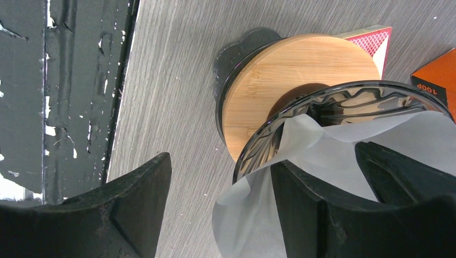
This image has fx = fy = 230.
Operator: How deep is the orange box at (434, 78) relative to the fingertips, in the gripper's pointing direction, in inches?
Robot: 5.0 in
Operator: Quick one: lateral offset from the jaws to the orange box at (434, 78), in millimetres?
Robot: Right by 236 mm
